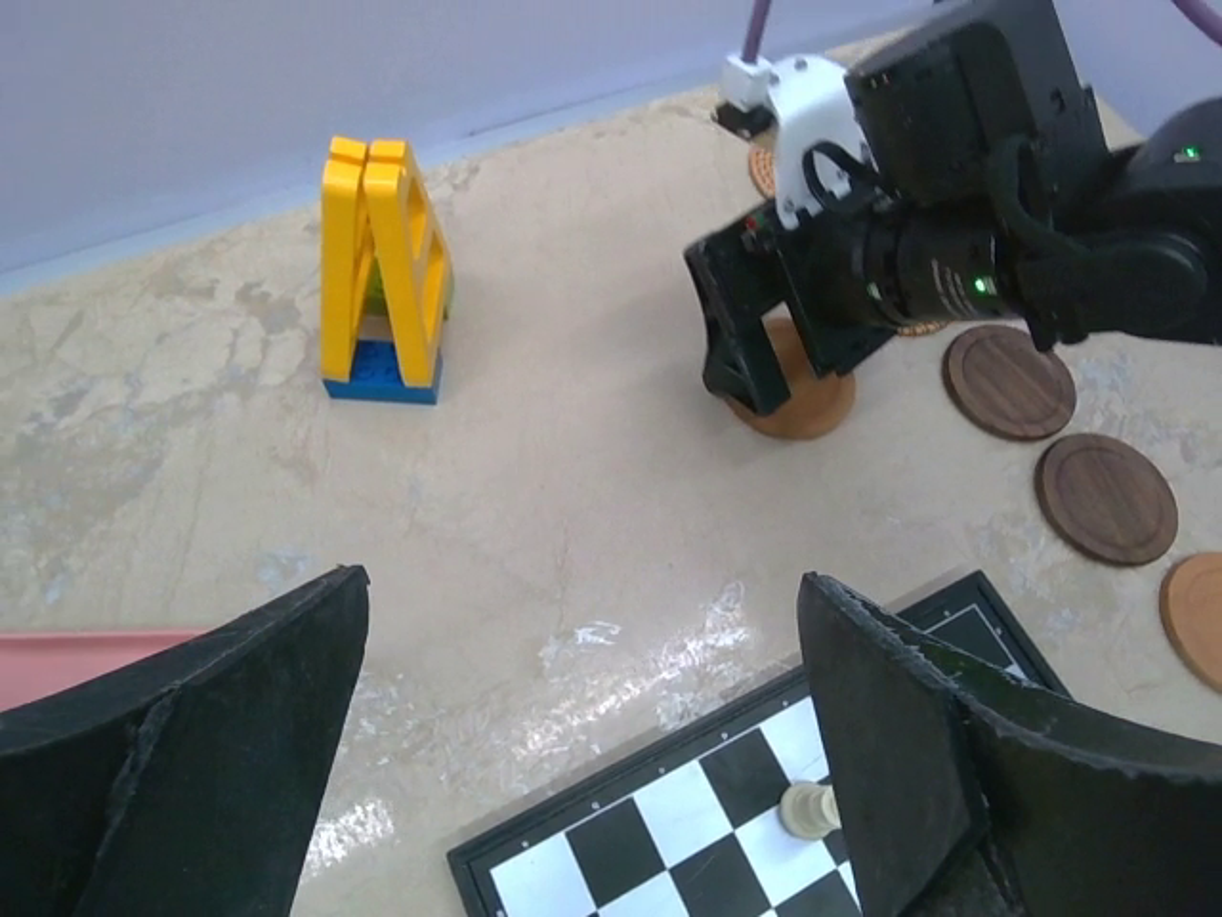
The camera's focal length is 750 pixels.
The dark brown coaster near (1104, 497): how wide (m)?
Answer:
Around 0.091 metres
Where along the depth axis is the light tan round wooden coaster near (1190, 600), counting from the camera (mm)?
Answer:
Around 438 millimetres
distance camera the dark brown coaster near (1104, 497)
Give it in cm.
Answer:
Around 46.3 centimetres
